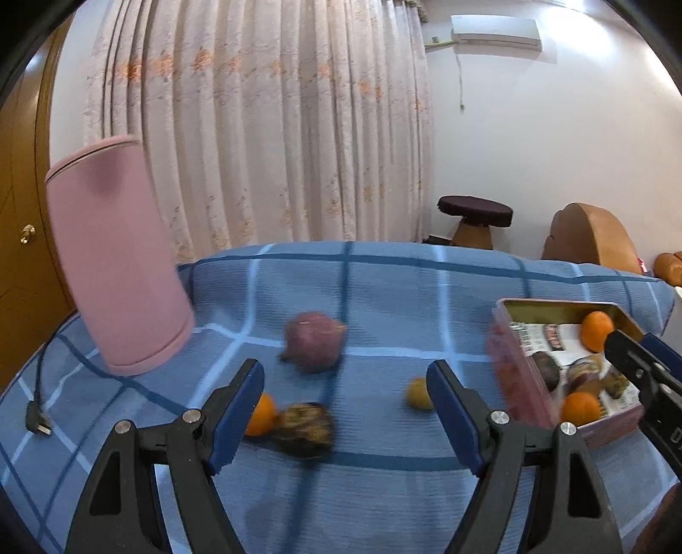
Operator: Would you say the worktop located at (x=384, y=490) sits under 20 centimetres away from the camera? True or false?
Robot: True.
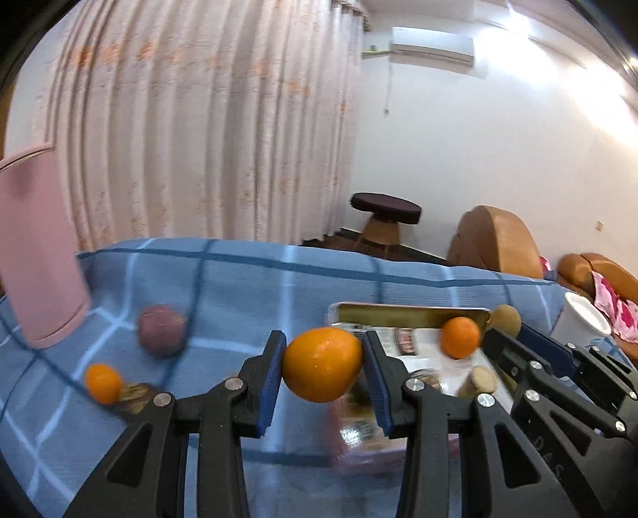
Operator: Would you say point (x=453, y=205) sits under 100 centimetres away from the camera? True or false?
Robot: False.
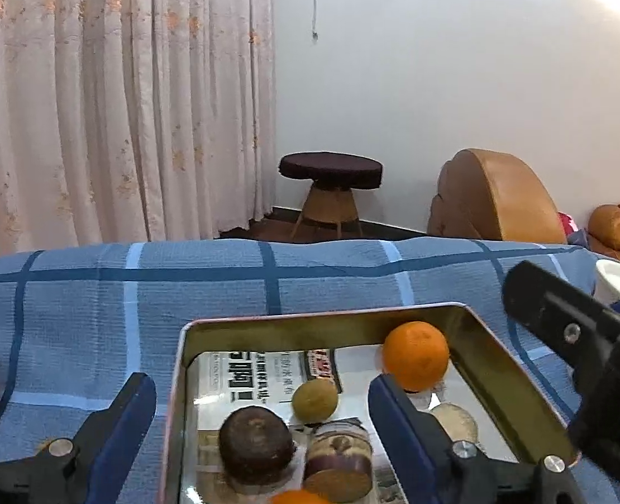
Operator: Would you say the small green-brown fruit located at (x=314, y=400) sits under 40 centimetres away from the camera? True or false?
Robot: True.
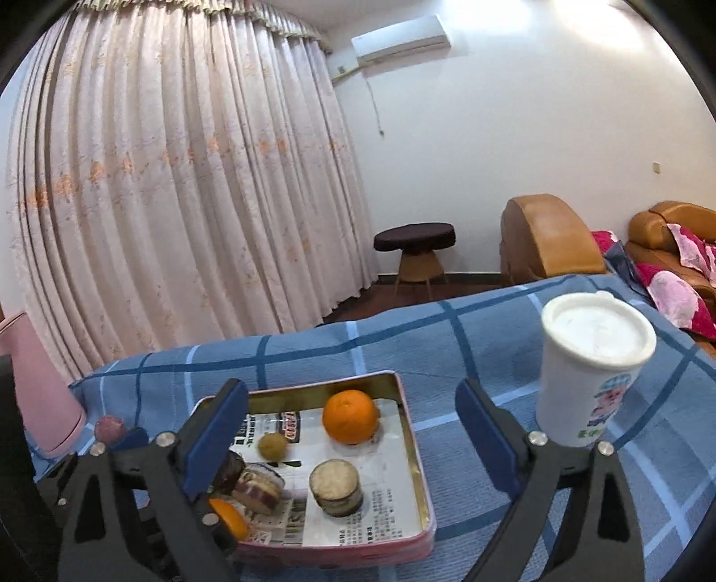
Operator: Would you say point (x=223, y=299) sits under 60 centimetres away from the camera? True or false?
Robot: False.
